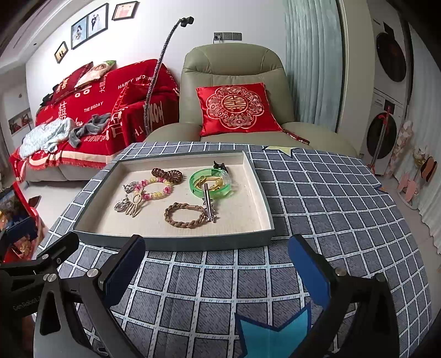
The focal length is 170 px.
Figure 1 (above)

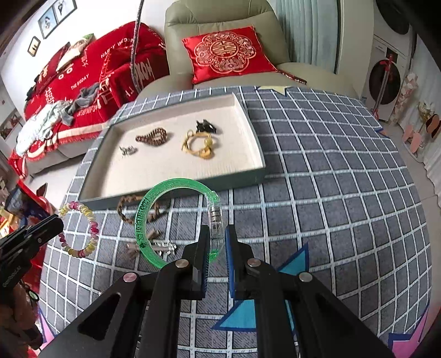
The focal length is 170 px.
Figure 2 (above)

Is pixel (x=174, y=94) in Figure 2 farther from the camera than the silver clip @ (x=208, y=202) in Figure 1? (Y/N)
Y

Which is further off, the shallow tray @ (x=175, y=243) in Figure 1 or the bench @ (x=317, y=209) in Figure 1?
The bench

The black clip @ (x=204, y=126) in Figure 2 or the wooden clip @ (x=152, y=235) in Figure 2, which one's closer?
The wooden clip

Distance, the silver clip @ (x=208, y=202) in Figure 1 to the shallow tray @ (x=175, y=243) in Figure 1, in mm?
85 mm

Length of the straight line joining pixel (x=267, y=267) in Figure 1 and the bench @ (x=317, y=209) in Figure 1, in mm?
142 mm

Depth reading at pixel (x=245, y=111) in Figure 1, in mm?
802 mm

